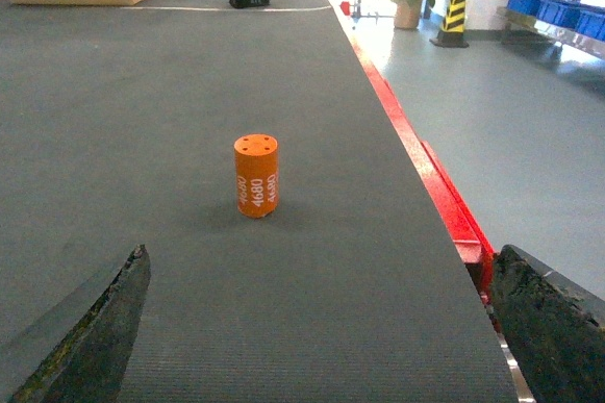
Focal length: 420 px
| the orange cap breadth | 0.04 metres |
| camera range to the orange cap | 0.42 metres |
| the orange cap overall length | 0.09 metres |
